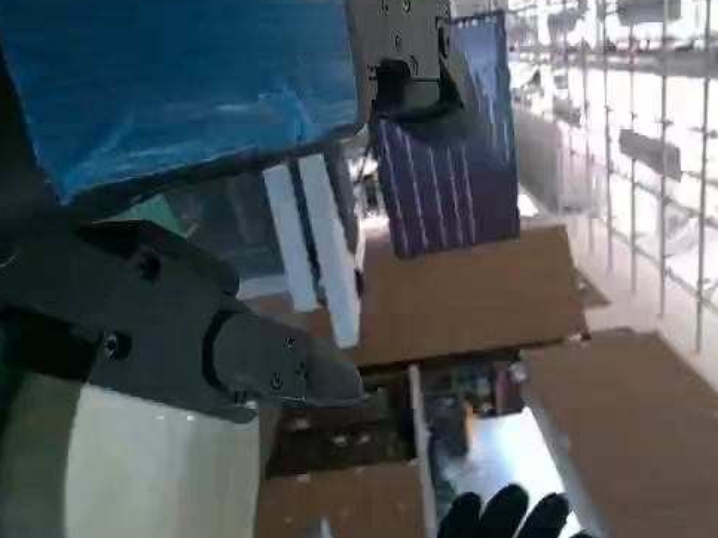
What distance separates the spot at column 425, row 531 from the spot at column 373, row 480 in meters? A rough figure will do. roughly 0.4 m
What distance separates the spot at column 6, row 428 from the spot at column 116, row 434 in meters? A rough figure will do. roughly 0.1 m
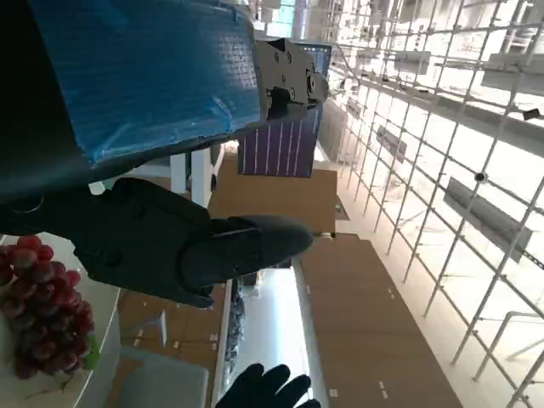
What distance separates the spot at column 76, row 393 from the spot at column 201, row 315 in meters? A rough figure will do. roughly 2.1 m
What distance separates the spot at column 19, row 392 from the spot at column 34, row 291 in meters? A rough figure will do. roughly 0.1 m
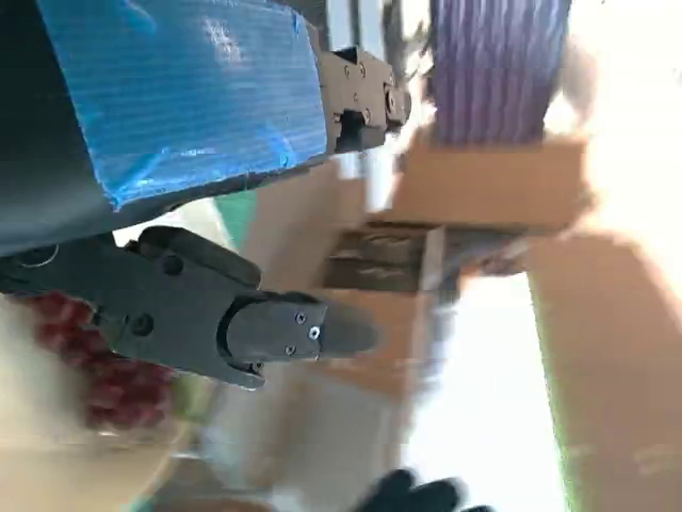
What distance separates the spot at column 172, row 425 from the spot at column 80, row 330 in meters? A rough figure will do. roughly 0.1 m
